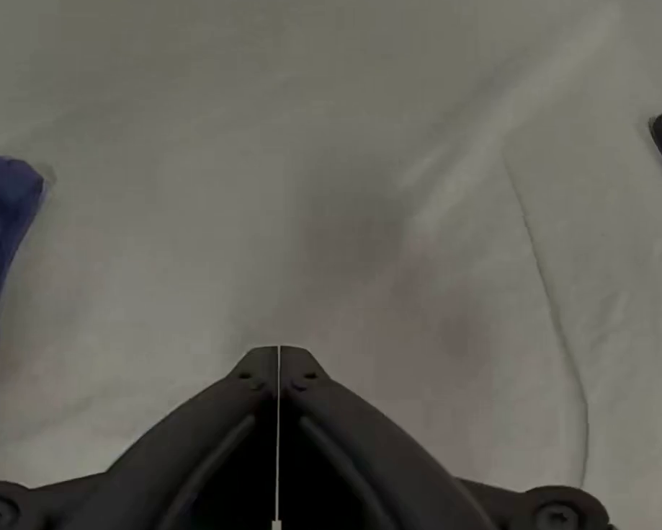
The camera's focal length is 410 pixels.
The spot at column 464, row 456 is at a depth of 156 millimetres.
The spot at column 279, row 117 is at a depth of 226 millimetres.
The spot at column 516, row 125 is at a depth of 223 millimetres.
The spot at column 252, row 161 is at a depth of 213 millimetres.
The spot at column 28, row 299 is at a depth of 178 millimetres.
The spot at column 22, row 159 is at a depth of 213 millimetres.
